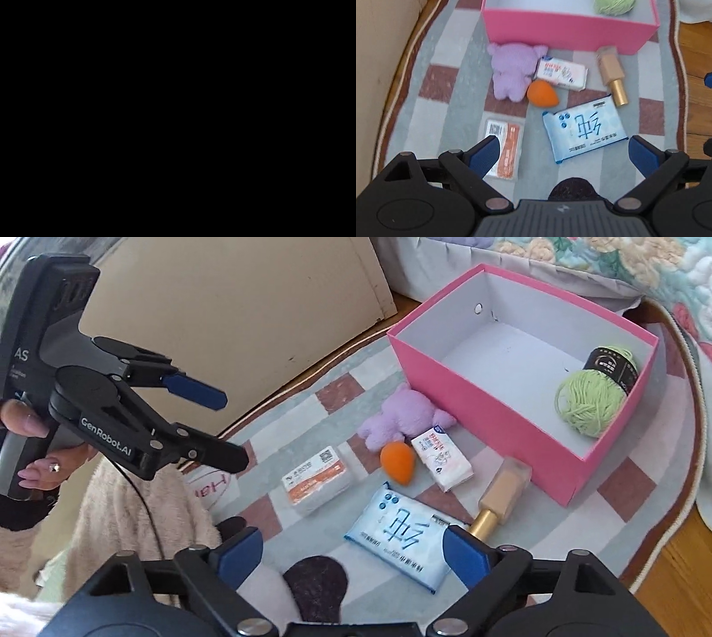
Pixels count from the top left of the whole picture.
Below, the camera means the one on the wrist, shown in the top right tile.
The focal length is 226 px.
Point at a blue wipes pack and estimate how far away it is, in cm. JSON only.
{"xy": [586, 132], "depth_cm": 34.4}
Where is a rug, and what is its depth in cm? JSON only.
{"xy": [439, 69], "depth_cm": 36.5}
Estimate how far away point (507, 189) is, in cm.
30.9
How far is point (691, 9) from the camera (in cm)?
45.9
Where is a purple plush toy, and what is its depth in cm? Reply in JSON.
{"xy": [511, 75], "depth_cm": 34.4}
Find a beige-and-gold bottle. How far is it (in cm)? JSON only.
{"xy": [612, 73], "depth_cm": 37.7}
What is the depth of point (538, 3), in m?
0.441
